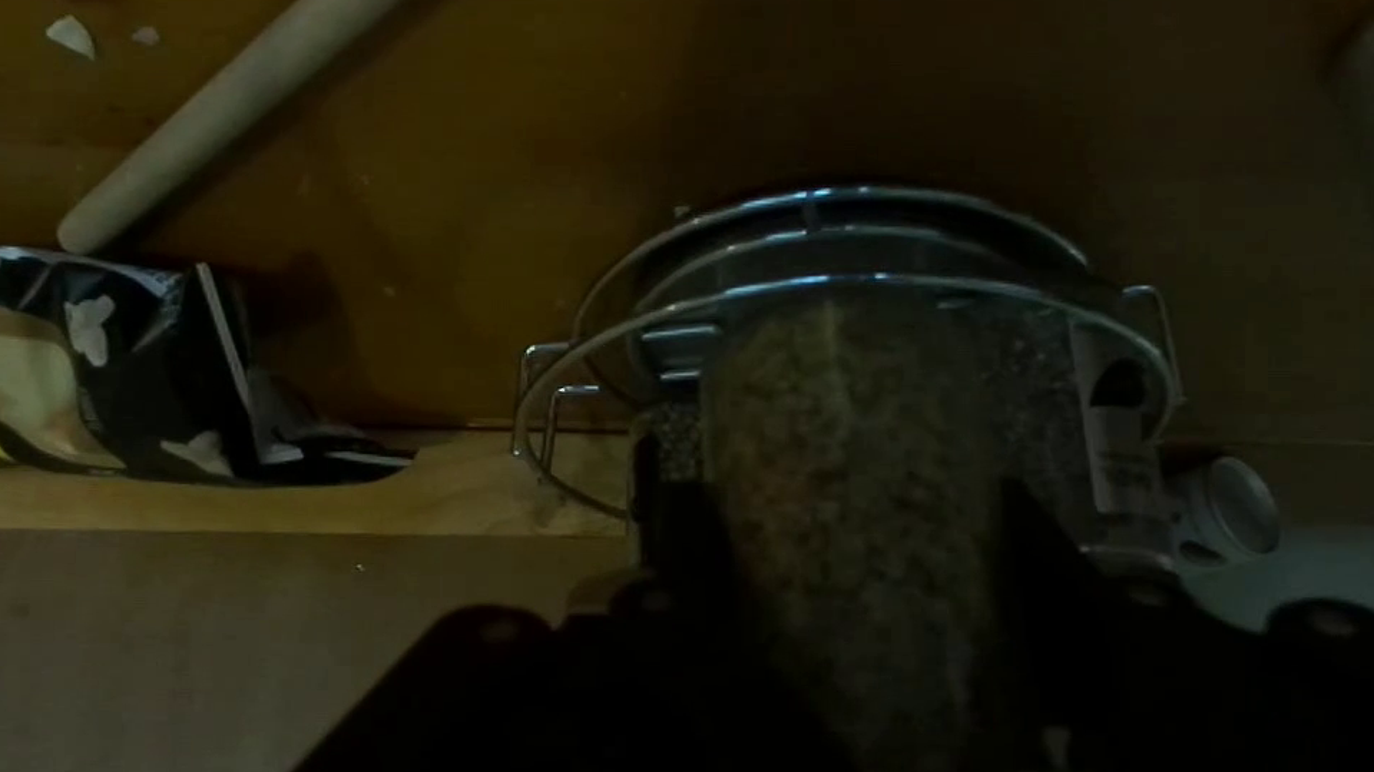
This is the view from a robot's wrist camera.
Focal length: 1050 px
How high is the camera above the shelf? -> 0.168 metres
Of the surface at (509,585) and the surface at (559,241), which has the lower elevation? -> The surface at (559,241)
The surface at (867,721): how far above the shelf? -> 0.145 metres
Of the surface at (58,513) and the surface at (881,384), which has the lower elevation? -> The surface at (58,513)
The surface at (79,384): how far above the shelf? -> 0.049 metres
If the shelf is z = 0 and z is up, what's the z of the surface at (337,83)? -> 0.000 metres
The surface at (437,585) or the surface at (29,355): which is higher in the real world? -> The surface at (437,585)
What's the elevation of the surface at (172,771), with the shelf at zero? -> 0.128 metres
